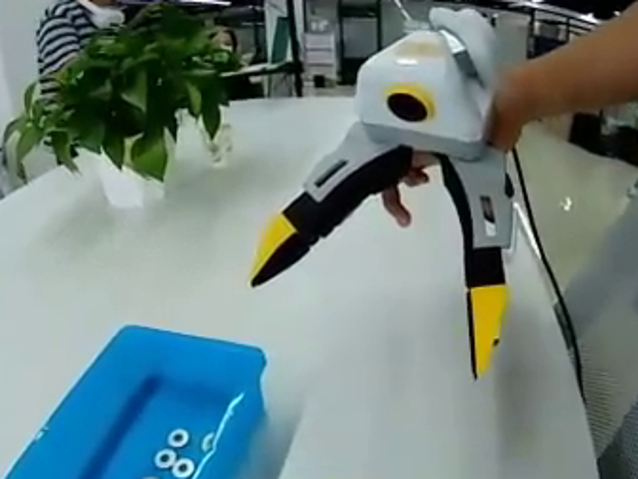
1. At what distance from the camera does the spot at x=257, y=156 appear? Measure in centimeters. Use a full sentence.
From the lens, the spot at x=257, y=156 is about 86.1 cm away.
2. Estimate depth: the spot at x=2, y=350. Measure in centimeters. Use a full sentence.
The spot at x=2, y=350 appears at a camera distance of 32.6 cm.
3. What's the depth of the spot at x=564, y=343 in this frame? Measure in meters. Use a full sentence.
The range from the camera to the spot at x=564, y=343 is 0.322 m.
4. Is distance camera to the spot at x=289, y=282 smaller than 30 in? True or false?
true
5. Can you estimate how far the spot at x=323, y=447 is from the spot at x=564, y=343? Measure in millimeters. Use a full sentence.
A string stretched from the spot at x=564, y=343 to the spot at x=323, y=447 would measure 250 mm.
